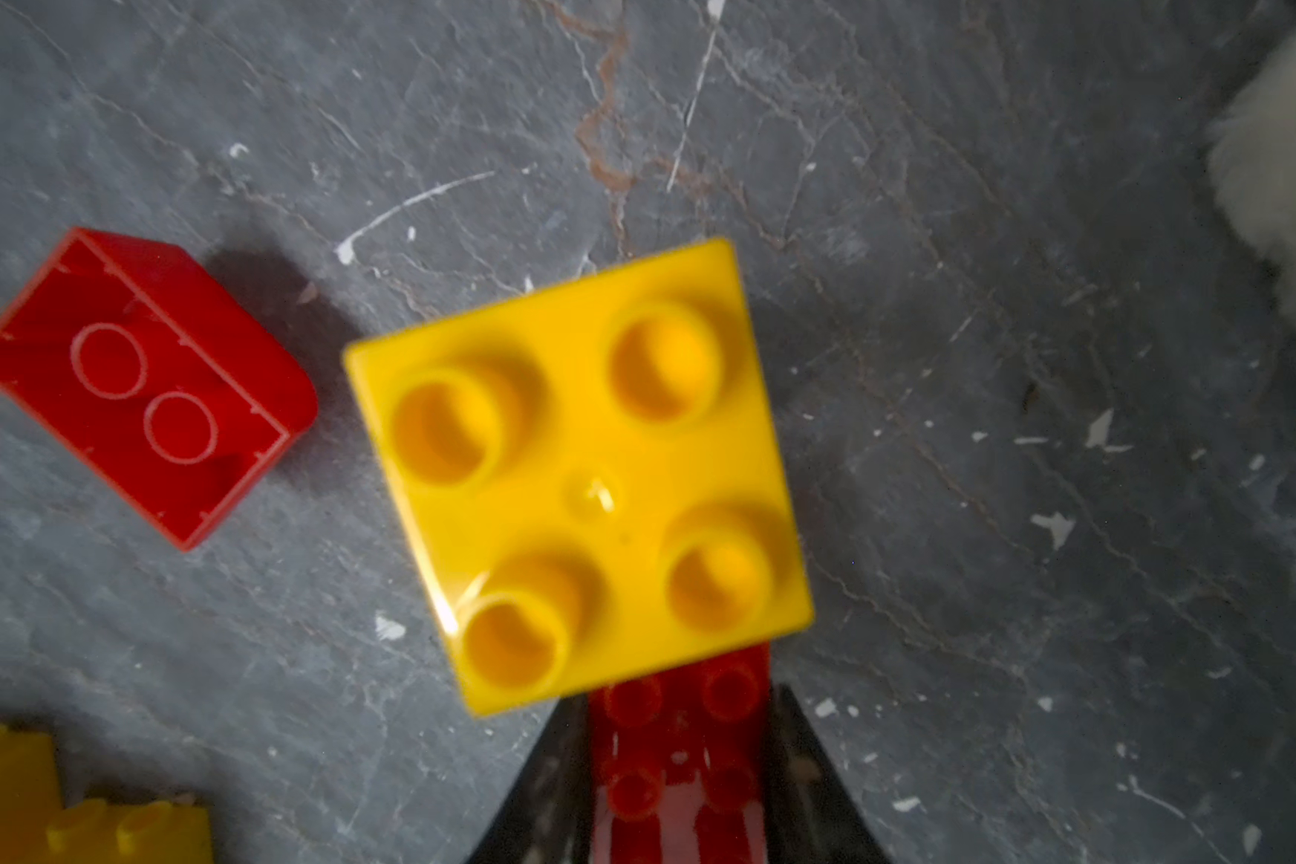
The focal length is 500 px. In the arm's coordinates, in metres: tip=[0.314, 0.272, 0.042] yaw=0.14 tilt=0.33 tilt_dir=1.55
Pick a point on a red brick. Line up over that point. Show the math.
Red brick: at (679, 749)
Going straight down, the gripper lands at: (689, 707)
Gap right in the image ≈ -0.003 m
Gap up in the image ≈ 0.003 m
Image right, in the arm's axes = (cos(yaw), sin(yaw)) = (cos(0.14), sin(0.14)) = (0.990, 0.140)
Image up, in the arm's axes = (-sin(yaw), cos(yaw)) = (-0.140, 0.990)
Move = gap right × image right + gap up × image up = -0.003 × (0.990, 0.140) + 0.003 × (-0.140, 0.990) = (-0.003, 0.003) m
Target = tip + move = (0.314, 0.272) + (-0.003, 0.003) = (0.311, 0.275) m
Distance to move = √((-0.003)² + 0.003²) = 0.004 m
Already lined up (within 0.02 m)? 0.004 < 0.02, so yes
